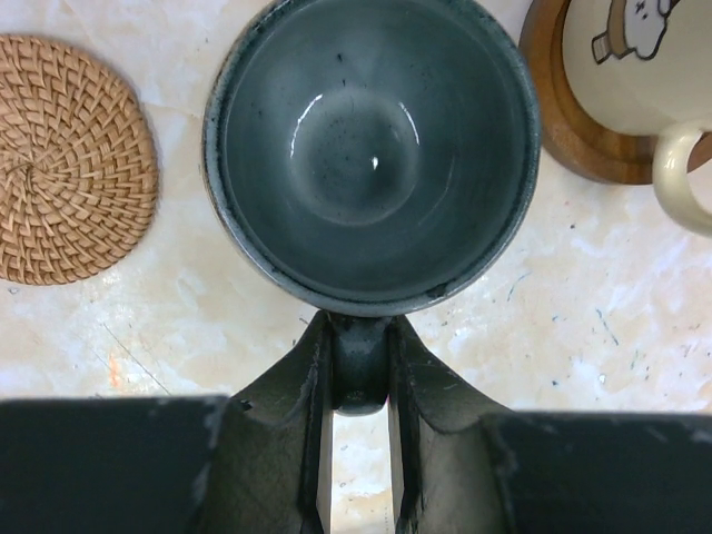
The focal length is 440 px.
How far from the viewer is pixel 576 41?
0.170 metres

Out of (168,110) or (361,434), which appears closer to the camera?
(168,110)

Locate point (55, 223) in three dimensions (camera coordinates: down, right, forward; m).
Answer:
(-0.019, -0.129, 0.181)

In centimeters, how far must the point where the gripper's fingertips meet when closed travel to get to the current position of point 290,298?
6.2

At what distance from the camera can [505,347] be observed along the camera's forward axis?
21.7 centimetres

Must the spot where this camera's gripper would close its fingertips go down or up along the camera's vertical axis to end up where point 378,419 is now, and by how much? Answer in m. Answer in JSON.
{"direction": "down", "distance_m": 0.057}

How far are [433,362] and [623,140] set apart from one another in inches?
6.16

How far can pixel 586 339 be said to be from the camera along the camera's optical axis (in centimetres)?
22.0

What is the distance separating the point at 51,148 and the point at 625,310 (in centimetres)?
27.2

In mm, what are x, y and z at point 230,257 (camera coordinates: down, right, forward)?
(-5, -59, 195)

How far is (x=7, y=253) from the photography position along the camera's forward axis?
182 millimetres

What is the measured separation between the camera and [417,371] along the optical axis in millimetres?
93

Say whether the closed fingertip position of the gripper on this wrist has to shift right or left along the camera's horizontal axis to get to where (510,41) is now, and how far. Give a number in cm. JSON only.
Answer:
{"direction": "right", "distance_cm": 3.5}

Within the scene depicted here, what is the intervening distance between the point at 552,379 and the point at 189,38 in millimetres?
231

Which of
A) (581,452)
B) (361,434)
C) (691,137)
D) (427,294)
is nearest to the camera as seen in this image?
(581,452)

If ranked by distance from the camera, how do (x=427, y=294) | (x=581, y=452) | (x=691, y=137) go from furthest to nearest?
(x=691, y=137) > (x=427, y=294) > (x=581, y=452)

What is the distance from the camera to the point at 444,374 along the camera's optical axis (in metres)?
0.092

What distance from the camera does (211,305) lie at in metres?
0.199

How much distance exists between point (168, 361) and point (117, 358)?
0.023 meters

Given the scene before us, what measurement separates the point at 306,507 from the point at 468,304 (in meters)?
0.155

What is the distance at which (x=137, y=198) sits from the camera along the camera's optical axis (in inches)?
7.16

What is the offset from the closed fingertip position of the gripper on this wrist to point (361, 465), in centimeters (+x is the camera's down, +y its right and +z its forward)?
(8.3, -0.1, 7.4)

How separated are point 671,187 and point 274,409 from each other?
18.1cm

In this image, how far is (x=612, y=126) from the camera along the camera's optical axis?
0.606 feet

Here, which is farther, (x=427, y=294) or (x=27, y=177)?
(x=27, y=177)

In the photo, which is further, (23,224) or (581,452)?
(23,224)

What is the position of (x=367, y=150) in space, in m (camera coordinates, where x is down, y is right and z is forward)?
(-0.034, 0.002, 0.127)
